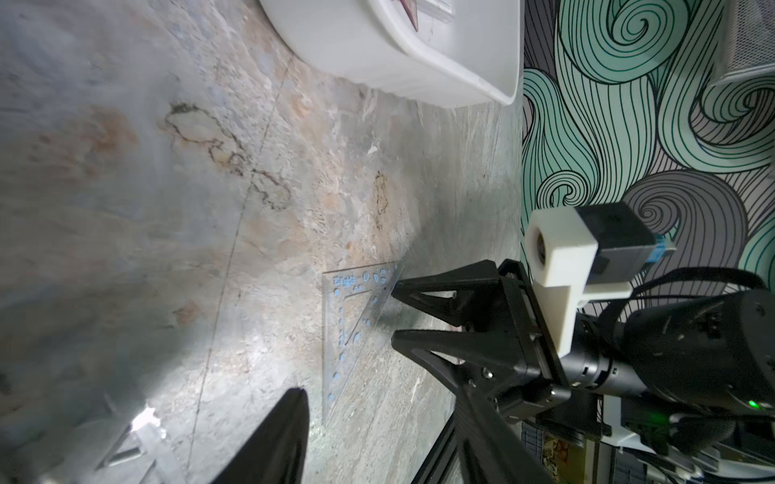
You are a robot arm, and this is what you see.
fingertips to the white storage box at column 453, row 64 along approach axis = 9.5 centimeters.
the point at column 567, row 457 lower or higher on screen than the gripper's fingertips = Lower.
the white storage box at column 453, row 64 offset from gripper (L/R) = Right 3.5 centimeters.
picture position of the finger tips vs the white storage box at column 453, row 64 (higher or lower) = Lower.
